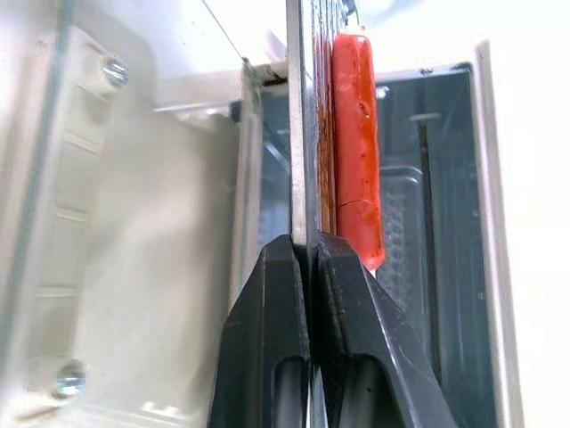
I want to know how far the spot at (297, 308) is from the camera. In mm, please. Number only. 62
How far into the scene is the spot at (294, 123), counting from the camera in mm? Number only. 80
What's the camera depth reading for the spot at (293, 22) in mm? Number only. 84
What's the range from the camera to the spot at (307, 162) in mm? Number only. 82
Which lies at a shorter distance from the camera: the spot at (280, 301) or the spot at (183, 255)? spot at (280, 301)
